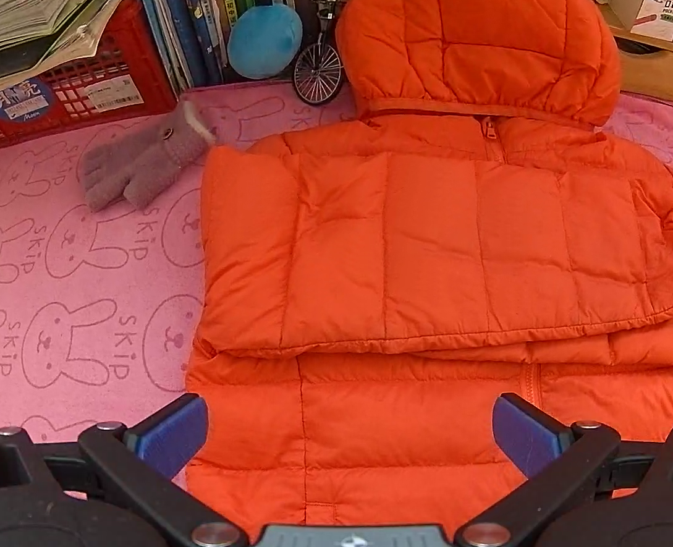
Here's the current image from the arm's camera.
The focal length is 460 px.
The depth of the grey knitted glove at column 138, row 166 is 37.6 centimeters.
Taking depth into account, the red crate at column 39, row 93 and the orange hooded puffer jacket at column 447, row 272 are 45.0 centimeters apart.
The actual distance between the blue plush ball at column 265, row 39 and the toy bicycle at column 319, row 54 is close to 5.9 centimeters.
